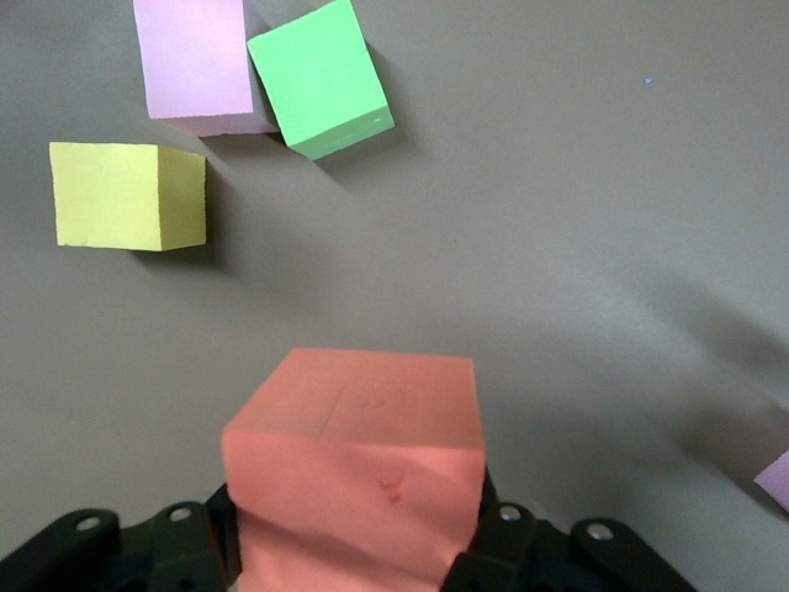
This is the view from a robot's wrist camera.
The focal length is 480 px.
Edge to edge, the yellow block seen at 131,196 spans 59 mm.
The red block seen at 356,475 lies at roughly 111 mm from the camera.
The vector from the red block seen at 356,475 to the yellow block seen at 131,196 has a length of 238 mm.
